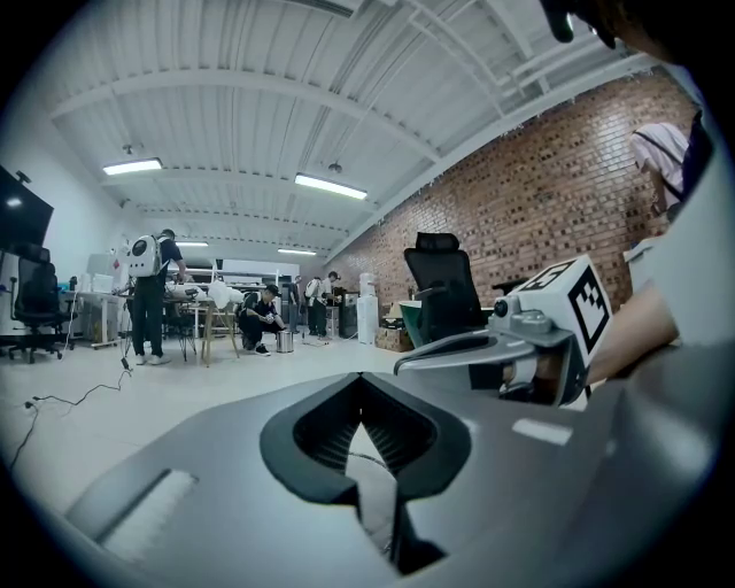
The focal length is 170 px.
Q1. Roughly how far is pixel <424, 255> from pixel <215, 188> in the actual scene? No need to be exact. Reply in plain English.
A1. approx 394 cm

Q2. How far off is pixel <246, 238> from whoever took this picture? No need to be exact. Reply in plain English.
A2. 467 cm or so.

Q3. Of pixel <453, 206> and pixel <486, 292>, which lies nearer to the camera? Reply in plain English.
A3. Pixel <486, 292> is the nearer one.

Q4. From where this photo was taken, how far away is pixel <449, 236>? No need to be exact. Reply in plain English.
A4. Its depth is about 122 cm.

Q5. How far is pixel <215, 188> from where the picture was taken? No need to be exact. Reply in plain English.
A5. It's 246 cm away.

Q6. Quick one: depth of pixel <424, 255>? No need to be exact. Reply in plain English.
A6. The depth is 118 cm.

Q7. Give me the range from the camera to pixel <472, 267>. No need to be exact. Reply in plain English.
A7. Maybe 180 cm.

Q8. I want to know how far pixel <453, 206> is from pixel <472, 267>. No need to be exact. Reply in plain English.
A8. Somewhere around 87 cm.

